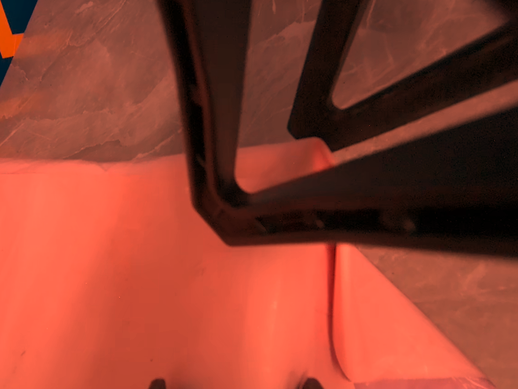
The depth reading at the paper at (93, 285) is 11.2 centimetres.
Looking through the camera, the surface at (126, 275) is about 10.6 centimetres away.
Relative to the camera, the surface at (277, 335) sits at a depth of 8.3 centimetres.
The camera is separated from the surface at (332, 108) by 9.7 centimetres.
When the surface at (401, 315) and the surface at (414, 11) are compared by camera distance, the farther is the surface at (414, 11).
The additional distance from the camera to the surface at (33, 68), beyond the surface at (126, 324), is 22.0 centimetres.
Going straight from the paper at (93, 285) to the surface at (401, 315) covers 12.8 centimetres.
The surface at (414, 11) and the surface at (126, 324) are 19.8 centimetres apart.
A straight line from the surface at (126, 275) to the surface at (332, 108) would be 8.7 centimetres long.
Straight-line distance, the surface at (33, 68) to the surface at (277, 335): 37.7 centimetres.
